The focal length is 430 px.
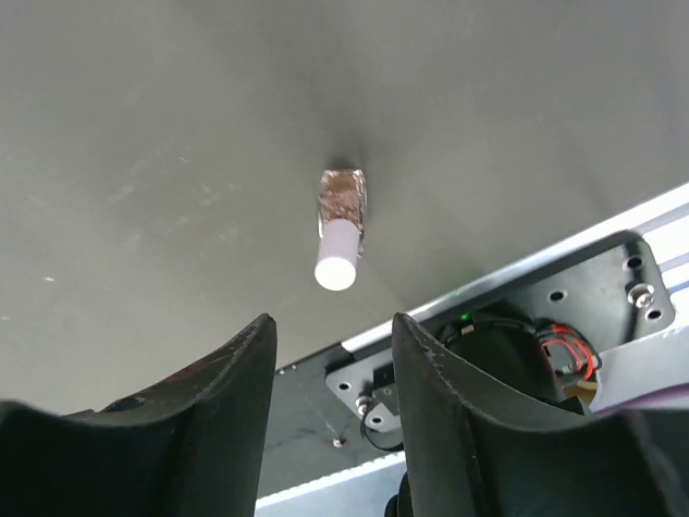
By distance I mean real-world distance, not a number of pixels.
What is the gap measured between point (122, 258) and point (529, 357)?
0.228 metres

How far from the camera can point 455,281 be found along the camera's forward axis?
0.240 meters

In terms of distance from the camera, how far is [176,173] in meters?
0.214

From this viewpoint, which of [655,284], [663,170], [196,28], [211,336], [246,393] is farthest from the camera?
[211,336]

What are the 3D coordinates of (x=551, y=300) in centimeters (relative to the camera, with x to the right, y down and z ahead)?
(11.5, 2.4, 23.5)

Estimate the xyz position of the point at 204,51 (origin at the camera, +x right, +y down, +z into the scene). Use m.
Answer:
(-0.060, -0.089, 0.183)

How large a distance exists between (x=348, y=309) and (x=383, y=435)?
0.371ft

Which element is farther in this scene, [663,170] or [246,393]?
[663,170]

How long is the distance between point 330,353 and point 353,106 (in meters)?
0.155

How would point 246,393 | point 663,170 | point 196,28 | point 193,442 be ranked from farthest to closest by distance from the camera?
point 663,170, point 196,28, point 246,393, point 193,442

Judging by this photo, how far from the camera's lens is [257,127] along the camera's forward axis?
19.9 cm

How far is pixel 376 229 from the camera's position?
0.739ft

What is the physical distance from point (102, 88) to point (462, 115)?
6.44 inches

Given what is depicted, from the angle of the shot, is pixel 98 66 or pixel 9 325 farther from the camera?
pixel 9 325

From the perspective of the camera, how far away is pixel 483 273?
23.7cm

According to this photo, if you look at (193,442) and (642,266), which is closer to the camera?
(193,442)

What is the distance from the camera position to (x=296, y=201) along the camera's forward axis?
219 mm

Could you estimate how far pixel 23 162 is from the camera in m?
0.215

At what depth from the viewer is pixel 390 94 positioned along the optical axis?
188mm

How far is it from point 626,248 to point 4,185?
0.324m

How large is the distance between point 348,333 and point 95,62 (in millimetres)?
192

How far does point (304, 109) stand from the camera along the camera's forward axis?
194 mm

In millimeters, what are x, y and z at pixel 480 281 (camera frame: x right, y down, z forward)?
(77, 13, 239)
